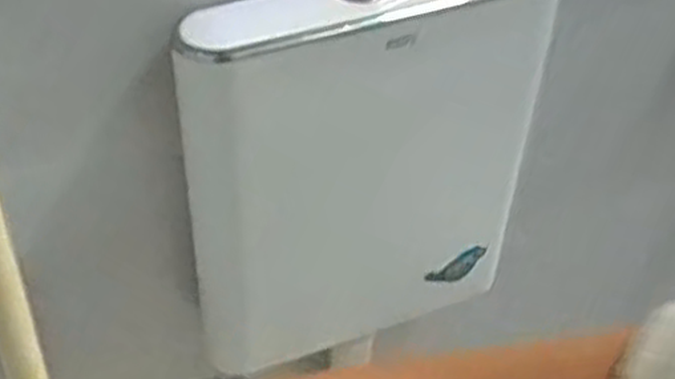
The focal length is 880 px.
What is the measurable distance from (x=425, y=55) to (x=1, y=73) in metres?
0.371

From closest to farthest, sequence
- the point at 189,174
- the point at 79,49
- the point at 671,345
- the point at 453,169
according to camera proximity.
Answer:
the point at 671,345 → the point at 79,49 → the point at 189,174 → the point at 453,169

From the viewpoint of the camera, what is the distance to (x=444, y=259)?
0.982m

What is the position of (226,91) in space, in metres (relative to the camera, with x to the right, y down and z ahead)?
(-0.096, -0.085, 0.751)

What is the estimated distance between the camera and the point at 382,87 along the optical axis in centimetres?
80.6

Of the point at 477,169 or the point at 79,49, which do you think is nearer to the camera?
the point at 79,49

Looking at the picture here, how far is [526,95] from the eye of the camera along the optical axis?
888 mm

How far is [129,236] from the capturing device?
2.785 ft

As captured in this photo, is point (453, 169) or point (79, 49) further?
point (453, 169)

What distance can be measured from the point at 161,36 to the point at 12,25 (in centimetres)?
12.7

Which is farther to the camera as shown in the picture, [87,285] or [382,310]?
[382,310]

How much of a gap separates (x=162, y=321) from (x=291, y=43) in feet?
1.146

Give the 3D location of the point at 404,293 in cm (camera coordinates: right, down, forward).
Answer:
(7.1, 11.3, 98.4)

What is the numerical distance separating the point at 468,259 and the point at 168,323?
0.332 meters

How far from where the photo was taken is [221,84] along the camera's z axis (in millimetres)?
743

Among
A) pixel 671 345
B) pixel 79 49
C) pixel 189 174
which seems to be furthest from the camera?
pixel 189 174

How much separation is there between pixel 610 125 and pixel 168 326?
69.1 cm

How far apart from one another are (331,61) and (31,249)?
345mm

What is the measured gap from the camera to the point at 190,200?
2.759 feet

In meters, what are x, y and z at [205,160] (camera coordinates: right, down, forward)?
(-0.123, -0.027, 0.812)

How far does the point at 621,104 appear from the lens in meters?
1.228

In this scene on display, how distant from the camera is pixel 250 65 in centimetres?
73.2

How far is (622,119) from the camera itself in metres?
1.257
